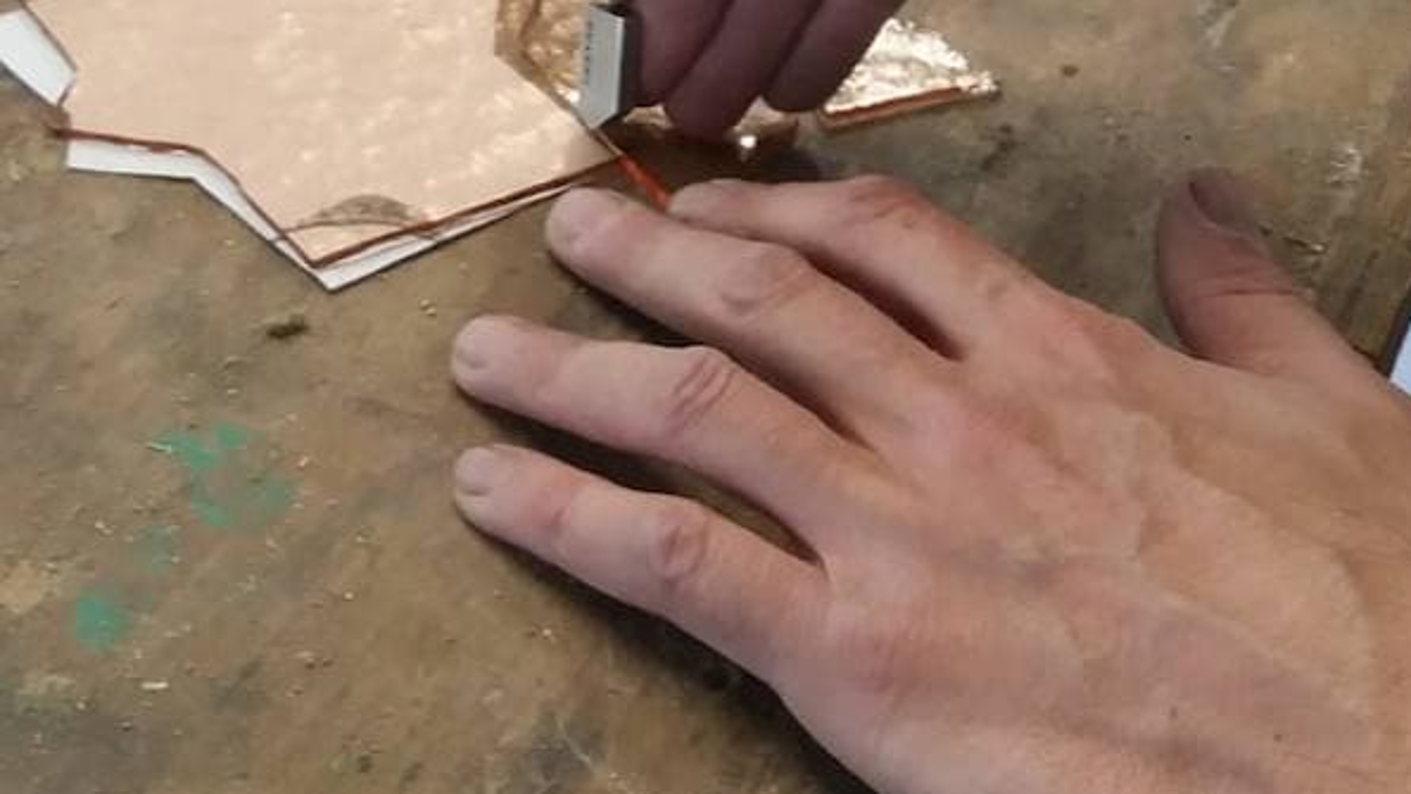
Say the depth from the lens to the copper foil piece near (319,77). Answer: 718 mm
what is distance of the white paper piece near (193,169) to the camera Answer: 699 mm
